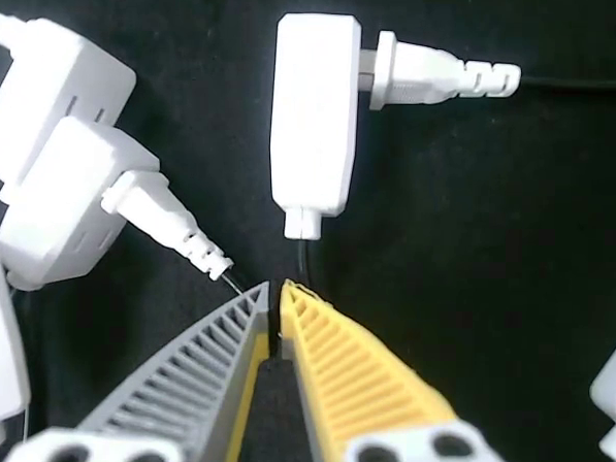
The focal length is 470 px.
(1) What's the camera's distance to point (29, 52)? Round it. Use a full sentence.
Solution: The camera sees point (29, 52) at a depth of 13cm.
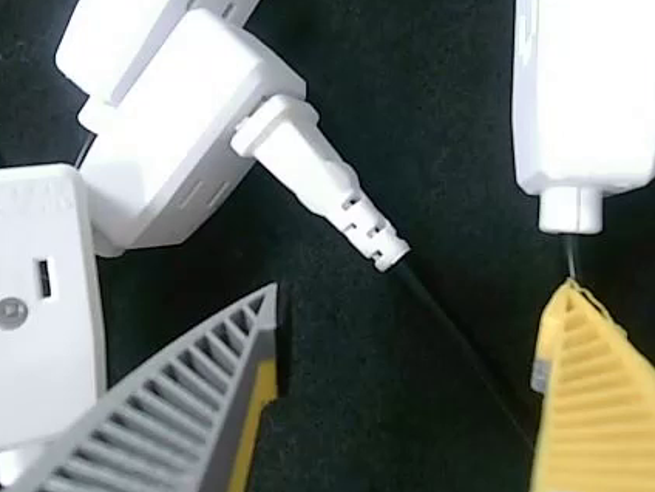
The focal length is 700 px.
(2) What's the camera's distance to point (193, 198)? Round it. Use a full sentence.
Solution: The camera sees point (193, 198) at a depth of 14cm.
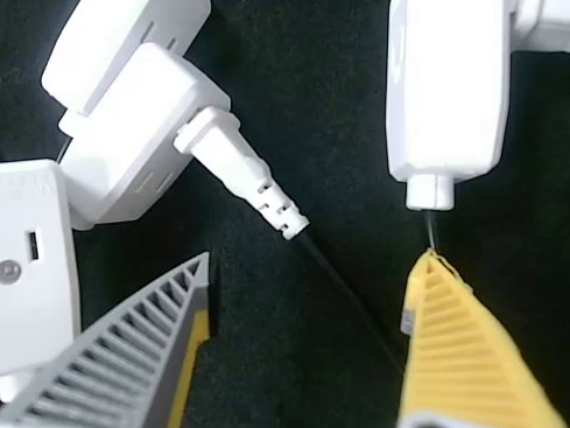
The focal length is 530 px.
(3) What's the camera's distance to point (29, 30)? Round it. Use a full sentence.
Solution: The camera sees point (29, 30) at a depth of 18cm.
